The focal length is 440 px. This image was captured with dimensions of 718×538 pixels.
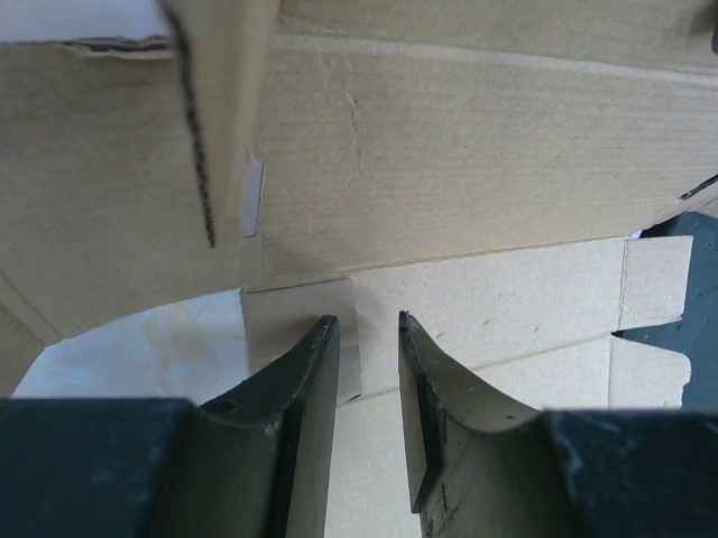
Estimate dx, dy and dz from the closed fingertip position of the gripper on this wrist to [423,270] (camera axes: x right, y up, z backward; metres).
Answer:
(0.022, 0.019, -0.020)

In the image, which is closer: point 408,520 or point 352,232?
point 352,232

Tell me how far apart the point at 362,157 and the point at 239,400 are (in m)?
0.062

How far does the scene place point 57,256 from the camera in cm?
9.6

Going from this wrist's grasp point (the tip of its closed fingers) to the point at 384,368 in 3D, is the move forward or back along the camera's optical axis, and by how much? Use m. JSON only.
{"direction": "forward", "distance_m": 0.021}

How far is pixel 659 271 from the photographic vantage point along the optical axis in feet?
0.759

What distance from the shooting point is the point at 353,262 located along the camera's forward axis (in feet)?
0.501

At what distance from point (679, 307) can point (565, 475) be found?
0.270m

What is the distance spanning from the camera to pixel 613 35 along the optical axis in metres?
0.090

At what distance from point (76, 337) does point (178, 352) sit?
0.028 meters

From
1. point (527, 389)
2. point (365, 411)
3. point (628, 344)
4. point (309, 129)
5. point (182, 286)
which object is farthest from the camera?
point (628, 344)

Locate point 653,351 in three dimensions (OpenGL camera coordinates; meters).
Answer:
(0.161, -0.046, -0.243)

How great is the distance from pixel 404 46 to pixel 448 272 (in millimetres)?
106

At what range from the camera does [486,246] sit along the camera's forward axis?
6.88 inches

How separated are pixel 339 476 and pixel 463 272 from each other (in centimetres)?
9.4

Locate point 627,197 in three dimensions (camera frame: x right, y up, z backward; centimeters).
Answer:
(10.6, 2.9, -17.4)

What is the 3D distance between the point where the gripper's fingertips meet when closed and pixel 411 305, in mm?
28

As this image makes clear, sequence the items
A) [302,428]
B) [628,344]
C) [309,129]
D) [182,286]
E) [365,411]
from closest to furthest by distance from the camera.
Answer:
[302,428] < [309,129] < [182,286] < [365,411] < [628,344]

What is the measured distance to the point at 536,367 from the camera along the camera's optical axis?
0.676ft

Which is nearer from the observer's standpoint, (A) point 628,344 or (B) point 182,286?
(B) point 182,286

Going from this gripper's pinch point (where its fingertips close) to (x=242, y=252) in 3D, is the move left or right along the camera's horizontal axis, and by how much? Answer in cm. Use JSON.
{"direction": "left", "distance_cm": 3.6}

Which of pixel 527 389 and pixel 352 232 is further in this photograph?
pixel 527 389

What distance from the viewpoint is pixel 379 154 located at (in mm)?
107

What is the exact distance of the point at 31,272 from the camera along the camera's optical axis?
9.7 cm

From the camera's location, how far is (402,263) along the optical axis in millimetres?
165

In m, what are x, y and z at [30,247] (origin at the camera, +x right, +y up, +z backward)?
(-0.070, 0.005, -0.091)

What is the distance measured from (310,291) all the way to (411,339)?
4.8 centimetres
